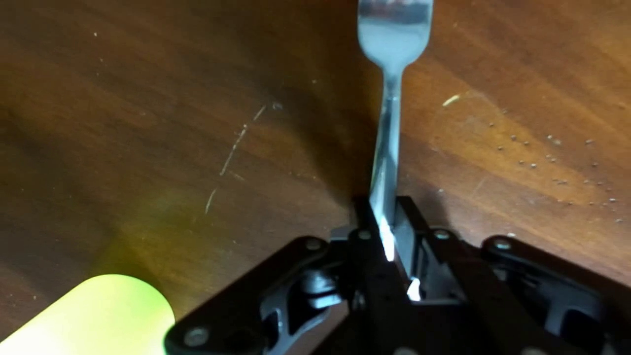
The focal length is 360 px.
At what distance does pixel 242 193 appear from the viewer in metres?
0.175

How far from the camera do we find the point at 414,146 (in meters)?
0.165

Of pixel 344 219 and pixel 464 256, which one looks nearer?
pixel 464 256

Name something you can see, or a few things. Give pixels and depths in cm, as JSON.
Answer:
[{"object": "silver fork", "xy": [390, 128], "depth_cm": 15.4}]

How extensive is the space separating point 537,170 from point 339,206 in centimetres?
9.4

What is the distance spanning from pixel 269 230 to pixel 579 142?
0.150 metres

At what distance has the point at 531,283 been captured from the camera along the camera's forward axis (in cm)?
10.9

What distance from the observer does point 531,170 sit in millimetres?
169

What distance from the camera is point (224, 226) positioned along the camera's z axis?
0.182 meters

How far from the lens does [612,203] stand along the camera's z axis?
6.90 inches

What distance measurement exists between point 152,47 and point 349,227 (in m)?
0.113

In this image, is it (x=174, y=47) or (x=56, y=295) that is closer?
(x=174, y=47)

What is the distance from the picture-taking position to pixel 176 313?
0.202 m

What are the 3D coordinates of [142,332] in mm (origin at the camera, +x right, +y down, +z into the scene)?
(-84, 73, 172)

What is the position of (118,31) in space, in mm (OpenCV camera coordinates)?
(-82, -61, 149)

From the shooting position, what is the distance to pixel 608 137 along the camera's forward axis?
16.3 cm

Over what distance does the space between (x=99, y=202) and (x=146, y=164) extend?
0.033 metres

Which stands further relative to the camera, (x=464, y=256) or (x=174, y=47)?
(x=174, y=47)
